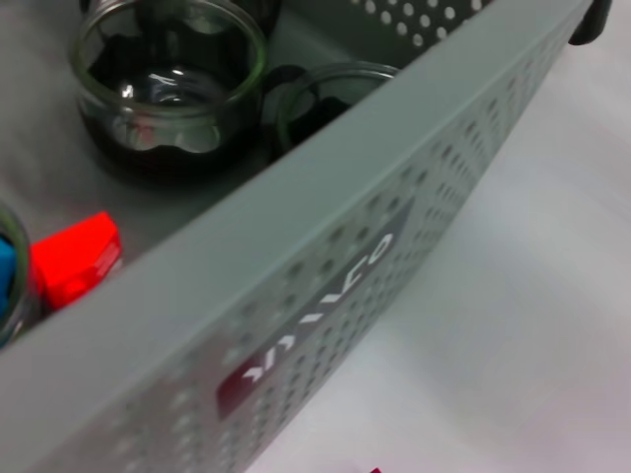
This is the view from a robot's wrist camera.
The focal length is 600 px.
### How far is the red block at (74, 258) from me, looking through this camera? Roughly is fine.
21 centimetres

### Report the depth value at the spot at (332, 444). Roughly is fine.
21 centimetres

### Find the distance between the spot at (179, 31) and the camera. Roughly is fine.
26 centimetres

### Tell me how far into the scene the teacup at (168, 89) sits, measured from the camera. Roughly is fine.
27 centimetres

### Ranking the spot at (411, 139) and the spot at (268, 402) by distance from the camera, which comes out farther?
The spot at (268, 402)

